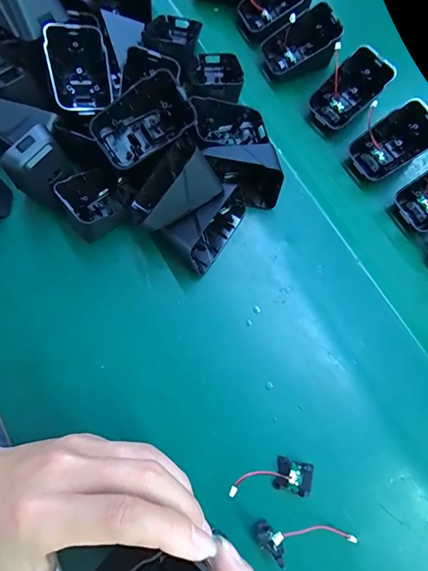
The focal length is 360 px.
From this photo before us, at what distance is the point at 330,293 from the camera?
0.956 feet

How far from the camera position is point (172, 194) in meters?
0.247

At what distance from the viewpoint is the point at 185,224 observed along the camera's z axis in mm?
270

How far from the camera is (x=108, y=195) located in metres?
0.311

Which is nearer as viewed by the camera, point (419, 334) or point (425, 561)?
point (425, 561)

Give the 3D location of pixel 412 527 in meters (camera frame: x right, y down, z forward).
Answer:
(0.136, 0.166, 0.250)

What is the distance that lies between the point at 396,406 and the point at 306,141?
0.794 feet

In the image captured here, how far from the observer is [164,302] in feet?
0.956

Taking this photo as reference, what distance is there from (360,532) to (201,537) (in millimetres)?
137

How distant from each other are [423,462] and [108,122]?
33.3 cm

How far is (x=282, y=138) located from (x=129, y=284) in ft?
0.642

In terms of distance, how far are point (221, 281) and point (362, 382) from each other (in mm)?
131

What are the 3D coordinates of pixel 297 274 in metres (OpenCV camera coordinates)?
(0.067, -0.009, 0.295)

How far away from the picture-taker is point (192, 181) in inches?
9.74

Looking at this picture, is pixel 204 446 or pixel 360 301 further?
pixel 360 301

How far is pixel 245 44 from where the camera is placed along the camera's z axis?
36.6 cm

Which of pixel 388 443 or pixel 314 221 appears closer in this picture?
pixel 388 443

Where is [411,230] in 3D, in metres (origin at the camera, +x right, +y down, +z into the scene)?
(0.171, -0.047, 0.315)

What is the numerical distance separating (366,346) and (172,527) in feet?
0.620

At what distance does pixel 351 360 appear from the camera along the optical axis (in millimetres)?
277

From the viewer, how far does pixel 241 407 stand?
0.874 ft
